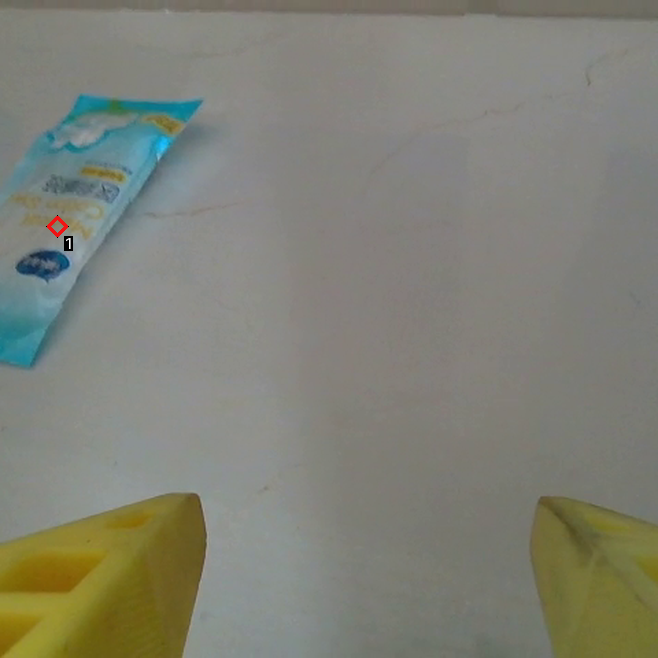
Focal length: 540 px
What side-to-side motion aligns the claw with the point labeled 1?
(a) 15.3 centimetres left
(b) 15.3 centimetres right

a

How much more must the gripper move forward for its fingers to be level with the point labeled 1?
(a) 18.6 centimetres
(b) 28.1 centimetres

a

